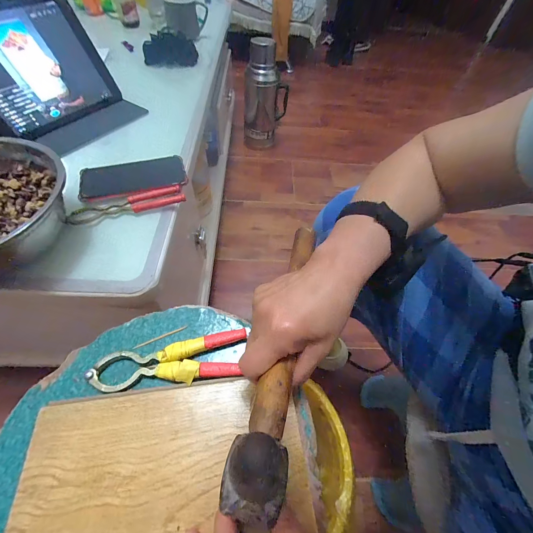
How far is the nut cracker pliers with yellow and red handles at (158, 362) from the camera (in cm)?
27.1
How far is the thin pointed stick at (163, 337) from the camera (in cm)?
29.4
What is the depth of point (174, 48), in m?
0.652
